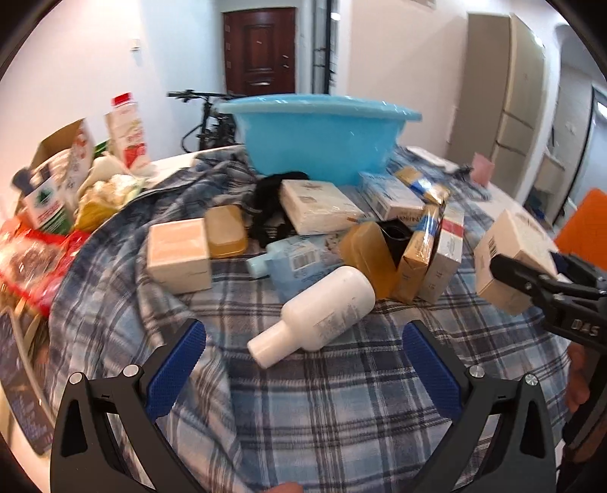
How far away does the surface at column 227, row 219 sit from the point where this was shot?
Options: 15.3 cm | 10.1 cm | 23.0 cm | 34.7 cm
23.0 cm

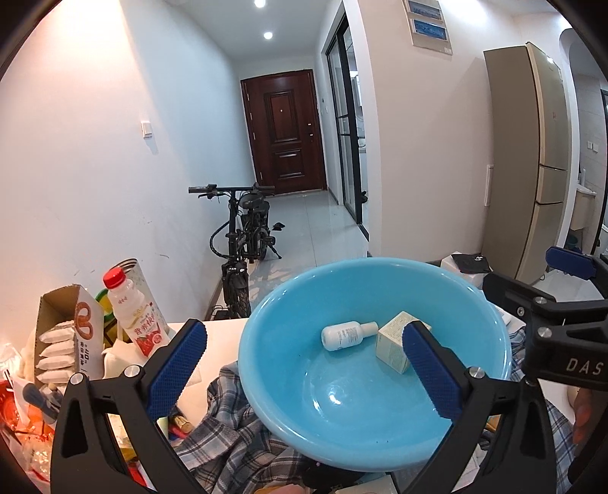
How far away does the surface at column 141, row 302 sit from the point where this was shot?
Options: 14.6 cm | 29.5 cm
29.5 cm

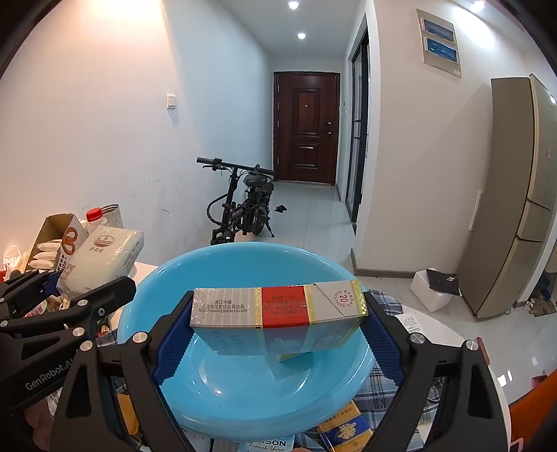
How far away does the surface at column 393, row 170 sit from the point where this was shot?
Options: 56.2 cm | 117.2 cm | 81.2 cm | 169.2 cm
117.2 cm

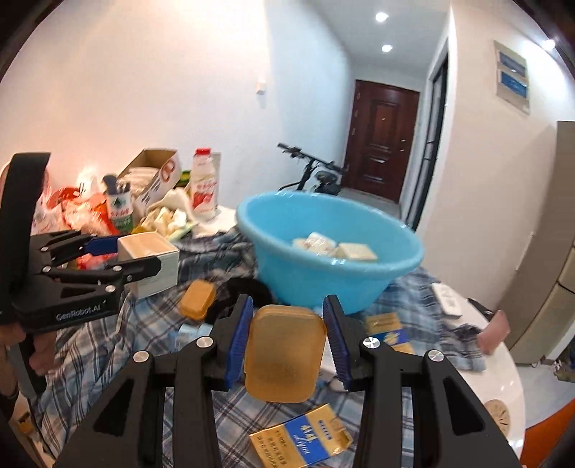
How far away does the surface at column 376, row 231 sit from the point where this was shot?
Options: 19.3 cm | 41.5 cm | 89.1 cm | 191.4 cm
41.5 cm

